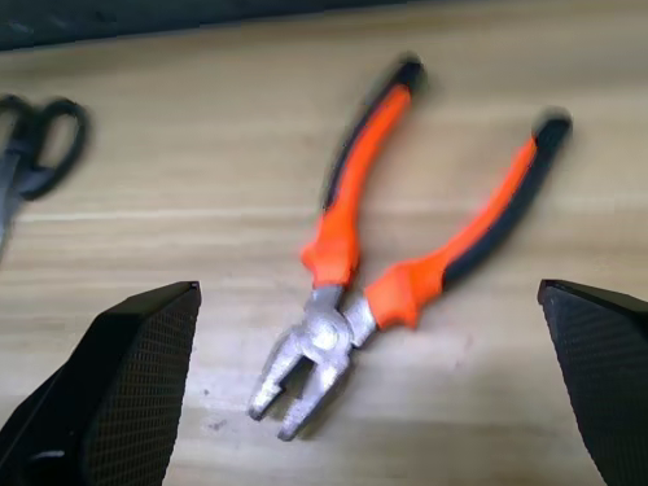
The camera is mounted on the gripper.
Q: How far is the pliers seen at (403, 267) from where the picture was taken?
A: 18.7 centimeters
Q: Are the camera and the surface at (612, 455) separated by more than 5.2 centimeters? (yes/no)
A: Yes
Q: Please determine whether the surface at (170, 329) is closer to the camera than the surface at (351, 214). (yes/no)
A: Yes
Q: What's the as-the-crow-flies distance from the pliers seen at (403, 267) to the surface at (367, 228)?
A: 3.1 centimeters
